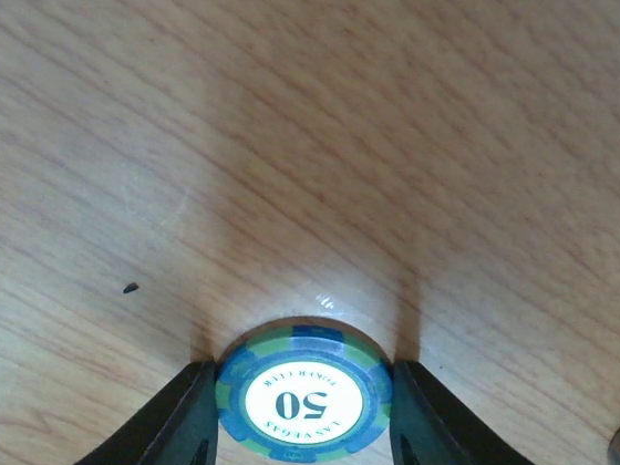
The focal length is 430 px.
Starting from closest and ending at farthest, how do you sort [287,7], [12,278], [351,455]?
[287,7] < [12,278] < [351,455]

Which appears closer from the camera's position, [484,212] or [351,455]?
[484,212]

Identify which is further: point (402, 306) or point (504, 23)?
point (402, 306)

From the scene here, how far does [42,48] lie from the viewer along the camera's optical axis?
0.207 feet

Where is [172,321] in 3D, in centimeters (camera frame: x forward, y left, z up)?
(8.7, 2.8, -1.8)

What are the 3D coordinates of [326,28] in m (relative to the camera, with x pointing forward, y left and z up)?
(0.062, -0.002, 0.029)

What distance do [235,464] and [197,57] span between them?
95 millimetres

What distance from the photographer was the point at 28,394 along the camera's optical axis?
0.318ft

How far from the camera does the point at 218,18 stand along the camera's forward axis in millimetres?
61

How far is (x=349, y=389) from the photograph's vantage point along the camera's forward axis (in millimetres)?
88

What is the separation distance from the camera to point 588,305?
0.083m

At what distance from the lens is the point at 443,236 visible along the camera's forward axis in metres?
0.077

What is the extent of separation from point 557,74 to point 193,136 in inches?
2.21

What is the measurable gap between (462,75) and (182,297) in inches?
2.46

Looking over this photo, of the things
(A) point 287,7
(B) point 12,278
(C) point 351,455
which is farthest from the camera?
(C) point 351,455

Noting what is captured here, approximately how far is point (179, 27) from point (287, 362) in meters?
0.062

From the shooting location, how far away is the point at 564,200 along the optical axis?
7.3 cm

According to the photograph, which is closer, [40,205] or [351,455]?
[40,205]

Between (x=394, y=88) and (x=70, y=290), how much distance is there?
0.071 meters

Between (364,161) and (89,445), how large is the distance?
0.097 meters

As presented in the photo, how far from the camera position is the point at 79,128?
2.71 inches

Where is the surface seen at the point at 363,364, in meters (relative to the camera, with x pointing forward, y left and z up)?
(0.086, -0.011, -0.026)

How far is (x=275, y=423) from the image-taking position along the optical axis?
91 mm
